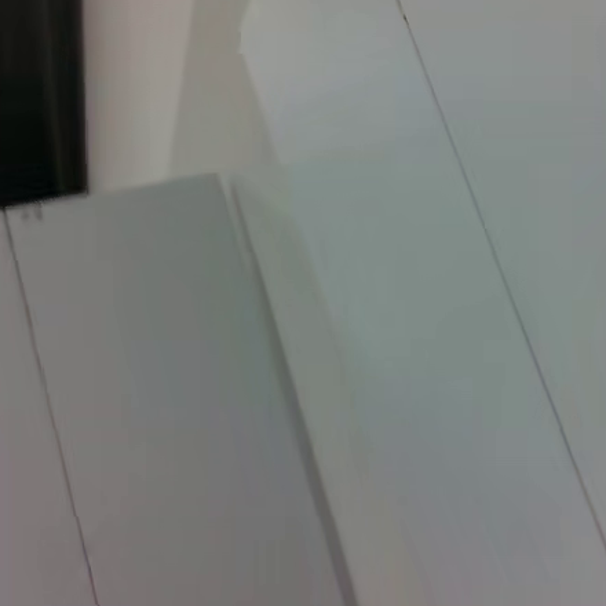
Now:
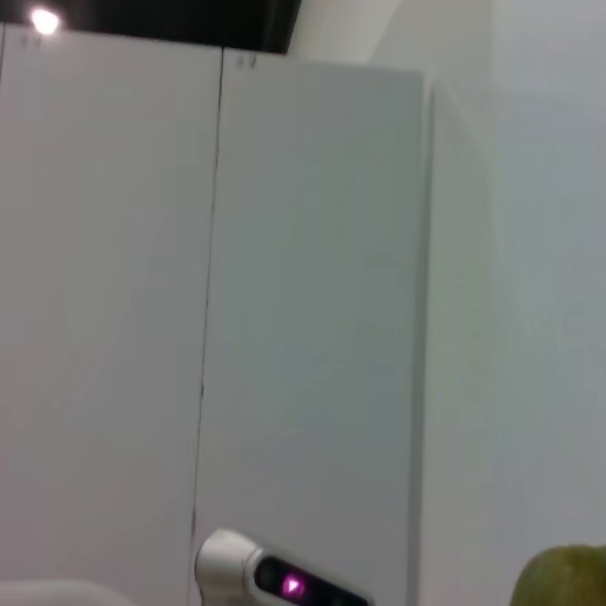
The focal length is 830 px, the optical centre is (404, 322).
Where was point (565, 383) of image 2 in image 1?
[448, 420]
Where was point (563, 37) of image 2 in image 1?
[327, 90]
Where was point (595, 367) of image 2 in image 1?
[469, 393]
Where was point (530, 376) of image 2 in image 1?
[415, 426]
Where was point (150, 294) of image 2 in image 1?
[0, 487]
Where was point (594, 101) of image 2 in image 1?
[375, 139]
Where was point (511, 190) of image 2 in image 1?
[334, 252]
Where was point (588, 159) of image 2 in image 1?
[390, 195]
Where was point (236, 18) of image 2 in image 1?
[32, 186]
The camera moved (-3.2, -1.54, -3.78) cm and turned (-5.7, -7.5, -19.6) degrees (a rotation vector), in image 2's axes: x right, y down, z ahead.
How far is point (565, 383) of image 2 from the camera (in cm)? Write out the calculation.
Match in image 1: (448, 420)
Lens distortion: small
Without the rotation = (448, 420) rotated by (5.7, 7.5, 19.6) degrees = (534, 367)
Parallax in x = 534 − 565 = -31 px
Pixels from centre = 534 − 404 = 130 px
Depth = (focal length × move right − pixels from centre × move ahead) / parallax = (830 × (-3.2) − 130 × (-3.78)) / (-31) = (-2656 − (-491.4)) / (-31) = -2164.6 / (-31) = 69.8 cm
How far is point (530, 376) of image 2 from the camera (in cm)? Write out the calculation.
Match in image 1: (415, 426)
Lens distortion: small
Without the rotation = (415, 426) rotated by (5.7, 7.5, 19.6) degrees = (500, 361)
Parallax in x = 500 − 530 = -30 px
Pixels from centre = 500 − 404 = 96 px
Depth = (focal length × move right − pixels from centre × move ahead) / parallax = (830 × (-3.2) − 96 × (-3.78)) / (-30) = (-2656 − (-362.88)) / (-30) = -2293.12 / (-30) = 76.4 cm
